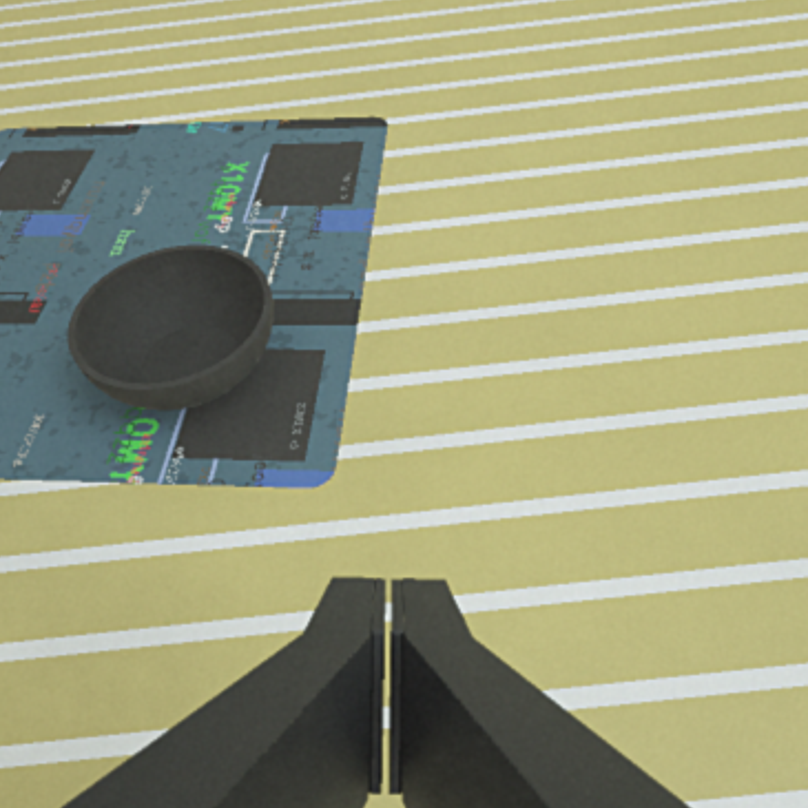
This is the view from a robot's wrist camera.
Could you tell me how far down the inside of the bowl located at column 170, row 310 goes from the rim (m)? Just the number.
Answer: 0.033
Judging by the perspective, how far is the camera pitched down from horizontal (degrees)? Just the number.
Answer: 51
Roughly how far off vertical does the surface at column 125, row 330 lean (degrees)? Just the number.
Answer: 38
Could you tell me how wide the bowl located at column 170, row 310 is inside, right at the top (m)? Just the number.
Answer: 0.082
